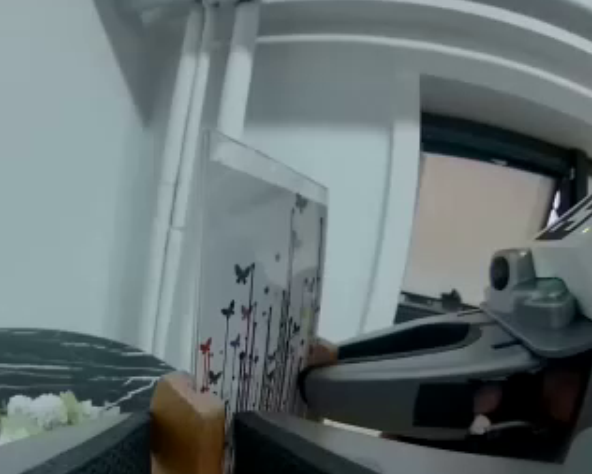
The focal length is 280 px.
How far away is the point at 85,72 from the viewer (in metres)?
0.738

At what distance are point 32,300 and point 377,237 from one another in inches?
46.67

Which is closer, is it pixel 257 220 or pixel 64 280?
pixel 257 220

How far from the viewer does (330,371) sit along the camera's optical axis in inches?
5.04

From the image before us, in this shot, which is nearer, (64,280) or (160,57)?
(64,280)

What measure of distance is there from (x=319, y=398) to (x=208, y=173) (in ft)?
0.364

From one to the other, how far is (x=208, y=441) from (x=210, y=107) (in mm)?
1123

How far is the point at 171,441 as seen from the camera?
0.084 m

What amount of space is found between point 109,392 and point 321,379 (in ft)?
1.772

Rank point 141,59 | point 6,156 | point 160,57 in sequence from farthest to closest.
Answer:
1. point 160,57
2. point 141,59
3. point 6,156

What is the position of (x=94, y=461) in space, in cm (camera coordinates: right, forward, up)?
(-4.9, 4.8, -6.2)

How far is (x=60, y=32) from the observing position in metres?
0.608

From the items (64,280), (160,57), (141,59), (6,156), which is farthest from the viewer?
(160,57)

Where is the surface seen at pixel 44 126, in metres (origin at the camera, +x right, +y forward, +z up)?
(-0.715, 0.612, 0.378)

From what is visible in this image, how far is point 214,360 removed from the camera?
95 mm

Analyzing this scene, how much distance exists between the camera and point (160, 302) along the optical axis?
868 millimetres

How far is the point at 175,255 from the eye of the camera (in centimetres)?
87.4

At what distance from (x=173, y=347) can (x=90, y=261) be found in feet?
1.548

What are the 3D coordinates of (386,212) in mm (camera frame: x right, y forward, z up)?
(306, 1013, 83)

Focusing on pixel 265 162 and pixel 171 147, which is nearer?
pixel 265 162

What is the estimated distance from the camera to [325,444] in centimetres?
7.7

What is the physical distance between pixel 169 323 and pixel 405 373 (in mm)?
925

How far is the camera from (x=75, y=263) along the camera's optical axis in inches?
31.42
